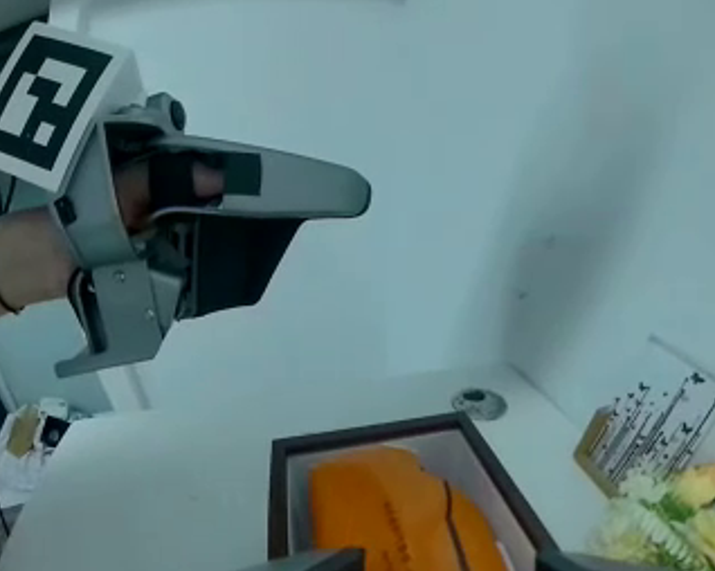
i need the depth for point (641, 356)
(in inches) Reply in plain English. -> The range from the camera to point (641, 356) is 8.8 in.
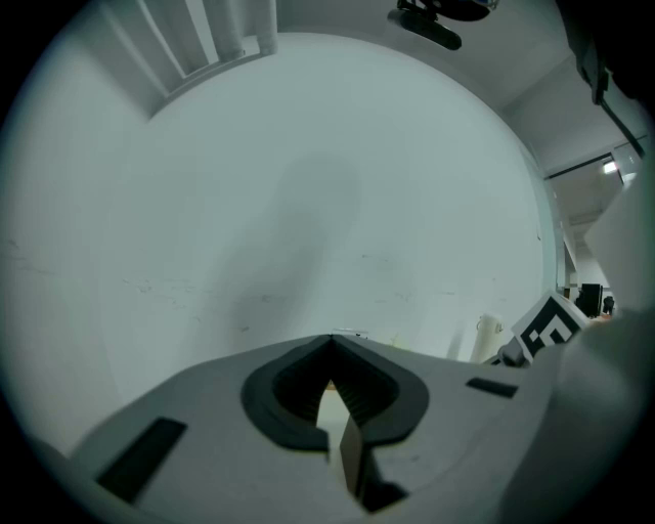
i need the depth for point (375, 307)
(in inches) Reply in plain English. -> The range from the camera to point (375, 307) is 13.6 in.
